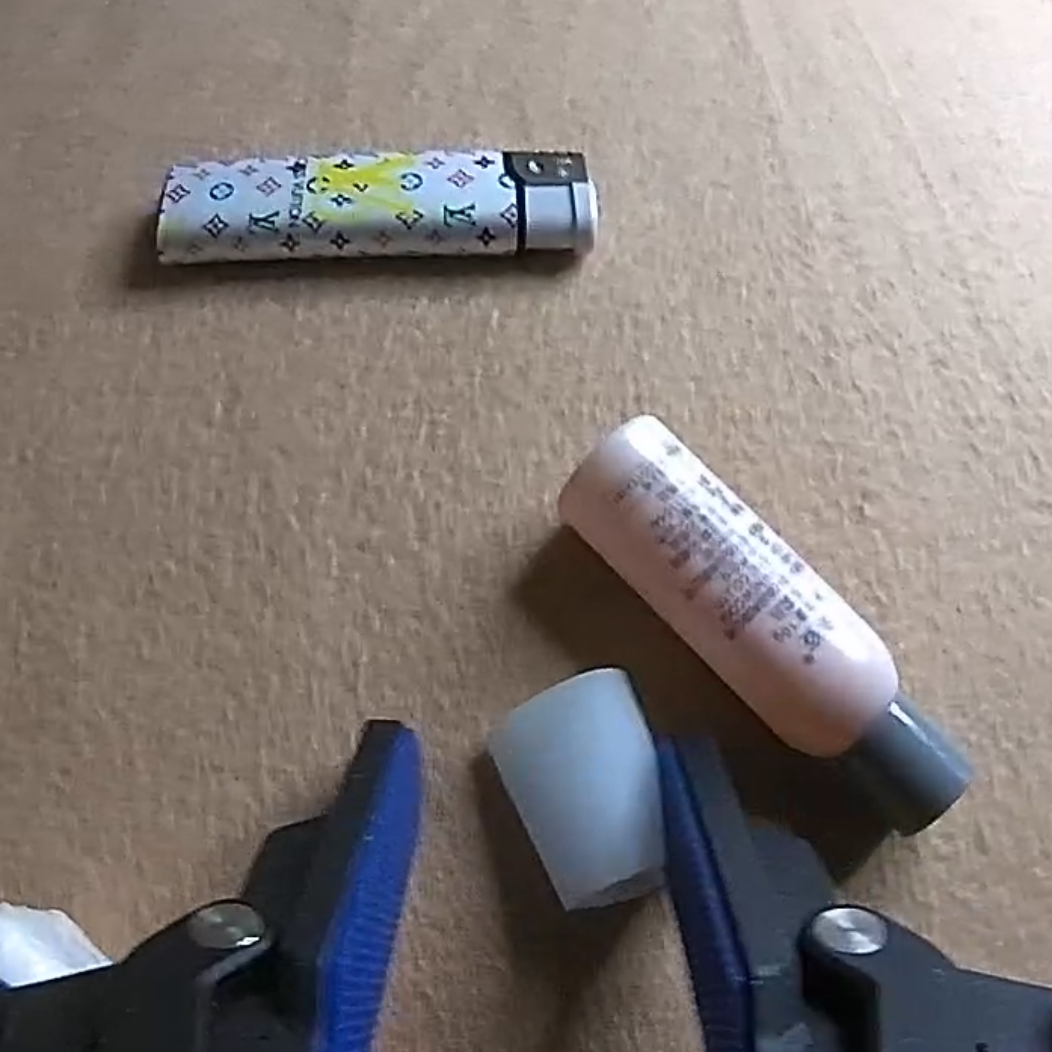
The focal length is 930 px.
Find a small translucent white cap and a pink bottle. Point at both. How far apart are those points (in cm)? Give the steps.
Small translucent white cap: pixel (577, 753), depth ≈ 11.8 cm
Pink bottle: pixel (796, 651), depth ≈ 12.0 cm
Offset across the image ≈ 3.2 cm
Depth offset = 12.0 − 11.8 = 0.2 cm
Total distance = √(offset across the image² + depth offset²) = √(3.2² + 0.2²) = 3.2 cm
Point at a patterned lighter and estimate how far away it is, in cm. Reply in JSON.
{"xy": [367, 201], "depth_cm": 15.9}
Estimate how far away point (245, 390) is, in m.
0.153
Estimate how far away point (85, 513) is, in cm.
14.1
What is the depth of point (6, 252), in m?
0.164
